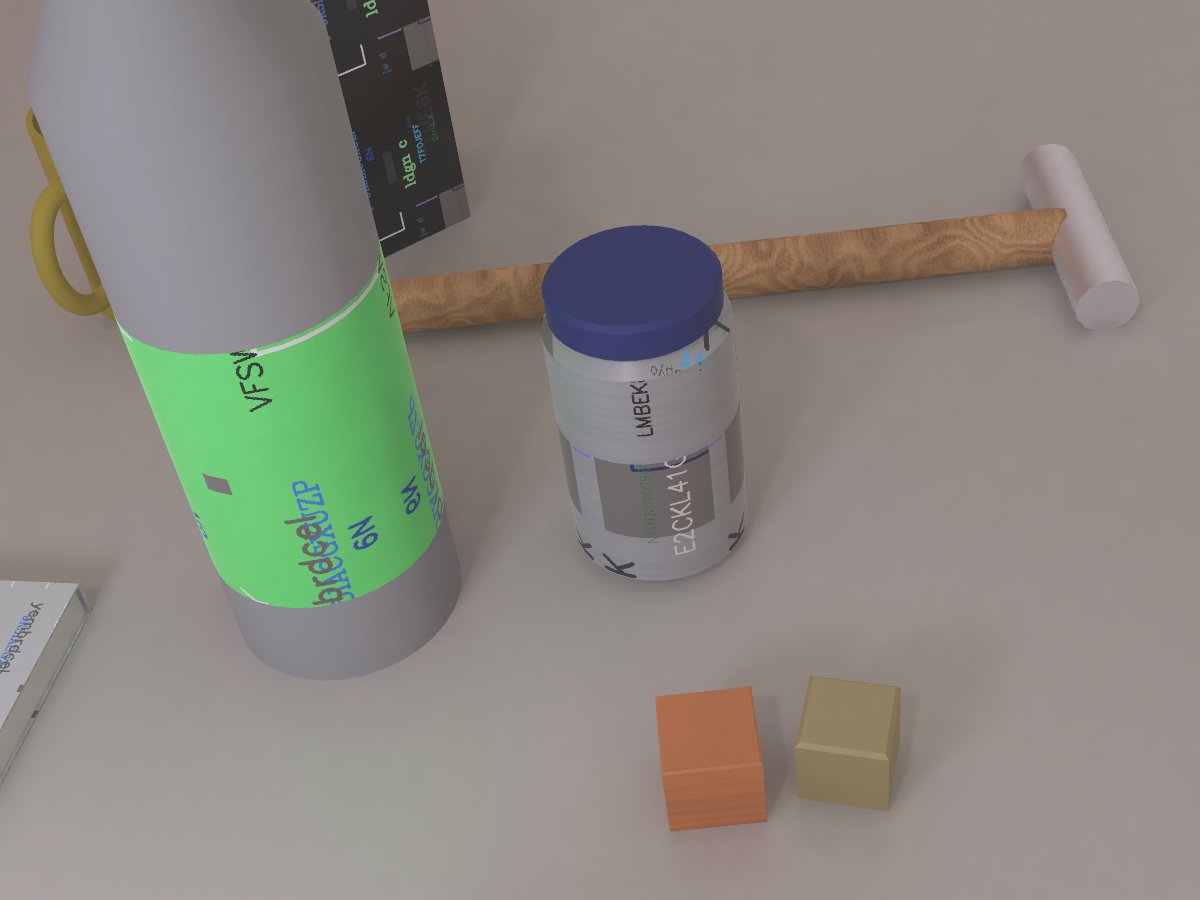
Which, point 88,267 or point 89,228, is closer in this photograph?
point 89,228

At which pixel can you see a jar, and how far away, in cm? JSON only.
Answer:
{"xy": [646, 400], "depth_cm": 53.7}

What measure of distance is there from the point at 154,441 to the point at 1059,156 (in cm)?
43.5

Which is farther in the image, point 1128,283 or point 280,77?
point 1128,283

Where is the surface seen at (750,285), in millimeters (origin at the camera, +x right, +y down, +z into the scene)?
(68, -74, 716)

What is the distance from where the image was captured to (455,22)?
3.181ft

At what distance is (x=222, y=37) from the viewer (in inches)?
16.99

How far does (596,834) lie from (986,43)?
544 millimetres

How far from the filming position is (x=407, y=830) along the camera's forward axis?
0.533 meters

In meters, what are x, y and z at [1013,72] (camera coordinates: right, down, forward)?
(0.222, -0.203, 0.851)

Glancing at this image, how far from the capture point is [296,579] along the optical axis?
550 millimetres

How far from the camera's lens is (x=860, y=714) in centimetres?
51.0

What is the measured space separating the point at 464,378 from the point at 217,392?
0.736 feet

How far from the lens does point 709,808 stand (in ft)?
1.680

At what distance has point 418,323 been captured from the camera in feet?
2.381

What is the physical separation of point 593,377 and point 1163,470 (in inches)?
9.41

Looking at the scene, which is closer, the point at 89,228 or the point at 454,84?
the point at 89,228

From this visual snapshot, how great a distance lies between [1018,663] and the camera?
0.556m
